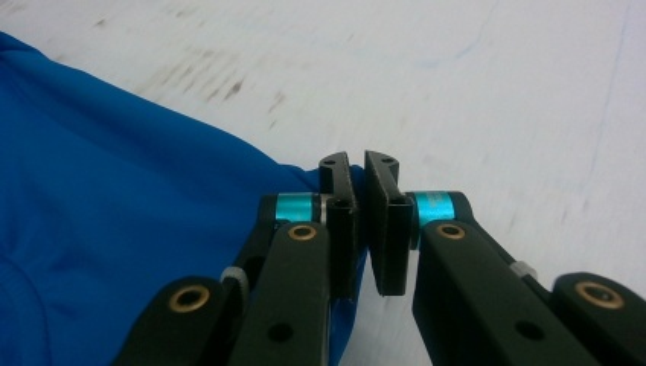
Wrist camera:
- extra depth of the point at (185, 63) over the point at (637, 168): 0.093 metres
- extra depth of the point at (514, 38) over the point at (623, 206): 0.068 metres
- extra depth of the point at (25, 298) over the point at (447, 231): 0.049 metres
